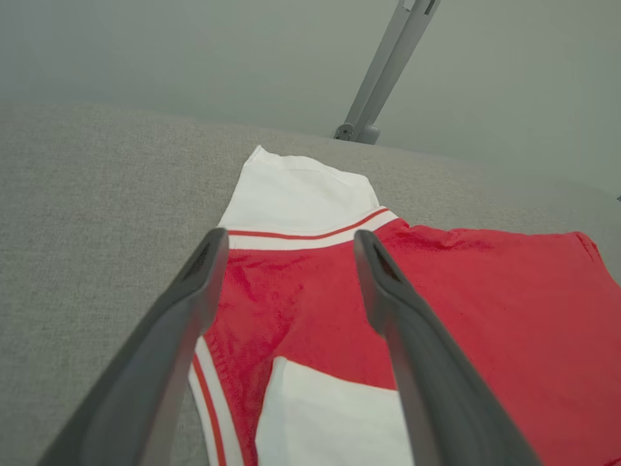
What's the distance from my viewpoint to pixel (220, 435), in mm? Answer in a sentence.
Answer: Pixel (220, 435) sits about 152 mm away.
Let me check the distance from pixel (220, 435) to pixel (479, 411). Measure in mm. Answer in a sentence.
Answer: They're about 137 mm apart.
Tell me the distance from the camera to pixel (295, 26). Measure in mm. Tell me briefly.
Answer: 514 mm from the camera.
